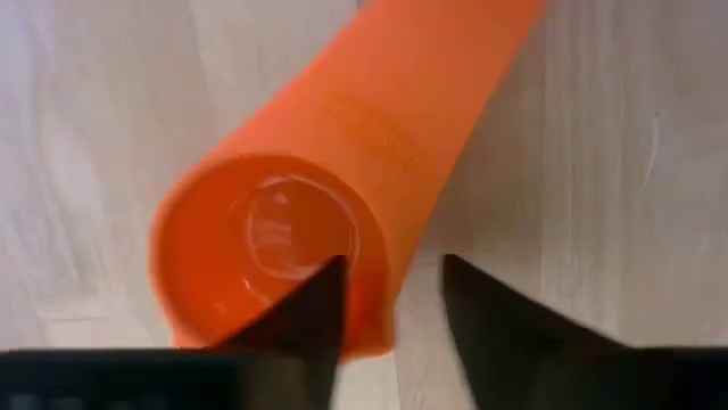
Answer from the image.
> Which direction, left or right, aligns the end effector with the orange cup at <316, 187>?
Left
